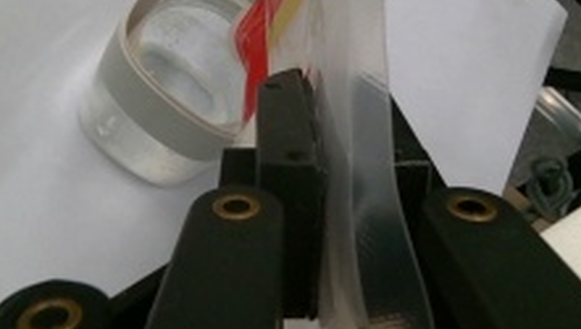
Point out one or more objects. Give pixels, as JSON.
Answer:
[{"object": "open clear jar", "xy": [180, 75]}]

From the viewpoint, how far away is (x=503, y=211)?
77 millimetres

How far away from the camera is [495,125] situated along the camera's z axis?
43.4 cm

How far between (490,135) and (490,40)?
8.0 cm

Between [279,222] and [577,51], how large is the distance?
1691mm

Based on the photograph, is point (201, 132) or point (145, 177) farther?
point (145, 177)

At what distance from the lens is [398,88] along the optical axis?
1.303 ft

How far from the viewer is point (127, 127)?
0.251 m

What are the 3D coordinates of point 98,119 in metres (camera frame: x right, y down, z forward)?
(-0.094, -0.022, 0.274)

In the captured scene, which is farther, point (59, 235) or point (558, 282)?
point (59, 235)

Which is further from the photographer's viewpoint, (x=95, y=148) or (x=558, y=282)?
(x=95, y=148)

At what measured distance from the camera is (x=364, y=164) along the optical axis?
83mm

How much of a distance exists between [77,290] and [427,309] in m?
0.042

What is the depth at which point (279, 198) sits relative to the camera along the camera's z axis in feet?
0.278

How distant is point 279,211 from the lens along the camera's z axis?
3.00 inches

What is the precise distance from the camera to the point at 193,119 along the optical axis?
212mm

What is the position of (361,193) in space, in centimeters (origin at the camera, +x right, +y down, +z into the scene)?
(1.0, 0.4, 8.1)

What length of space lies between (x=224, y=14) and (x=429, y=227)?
20.5 centimetres
